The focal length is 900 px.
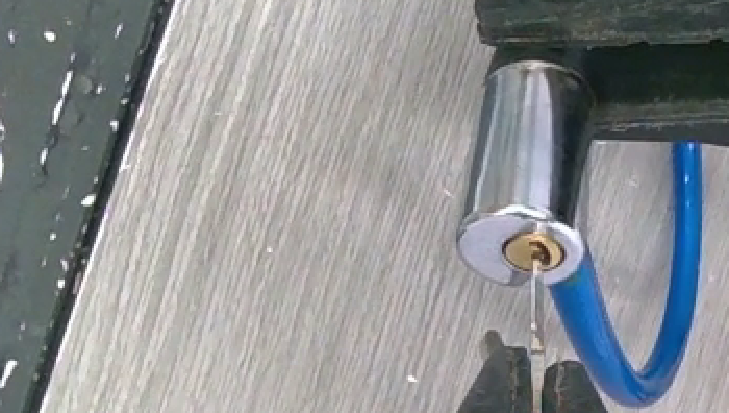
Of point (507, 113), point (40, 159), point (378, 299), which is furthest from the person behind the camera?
point (378, 299)

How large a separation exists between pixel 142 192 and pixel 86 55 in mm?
50

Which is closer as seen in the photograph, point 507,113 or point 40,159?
point 507,113

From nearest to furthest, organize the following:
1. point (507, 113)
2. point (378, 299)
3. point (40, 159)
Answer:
point (507, 113), point (40, 159), point (378, 299)

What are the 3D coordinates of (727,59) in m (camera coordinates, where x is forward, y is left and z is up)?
(0.182, -0.077, 0.032)

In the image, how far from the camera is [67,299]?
0.35m

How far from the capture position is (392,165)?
362 mm

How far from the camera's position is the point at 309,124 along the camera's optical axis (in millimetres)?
355

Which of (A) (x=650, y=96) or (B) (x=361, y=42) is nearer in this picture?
(A) (x=650, y=96)

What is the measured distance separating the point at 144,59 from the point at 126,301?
3.41 inches

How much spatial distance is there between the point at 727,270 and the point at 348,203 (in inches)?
7.09

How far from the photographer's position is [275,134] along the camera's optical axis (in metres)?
0.35

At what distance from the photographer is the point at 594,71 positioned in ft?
0.63

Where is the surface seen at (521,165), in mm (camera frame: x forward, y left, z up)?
(168, -30, 8)

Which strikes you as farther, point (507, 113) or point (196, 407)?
point (196, 407)

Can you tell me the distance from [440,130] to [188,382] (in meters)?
0.14

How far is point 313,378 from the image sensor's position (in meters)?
0.36

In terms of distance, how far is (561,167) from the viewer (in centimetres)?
17.0

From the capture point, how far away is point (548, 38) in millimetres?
181

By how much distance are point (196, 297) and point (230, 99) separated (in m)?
0.07

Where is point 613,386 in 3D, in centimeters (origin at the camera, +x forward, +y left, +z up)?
(25.1, -7.2, -5.2)

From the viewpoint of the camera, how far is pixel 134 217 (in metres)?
0.35

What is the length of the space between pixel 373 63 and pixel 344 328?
0.341 ft
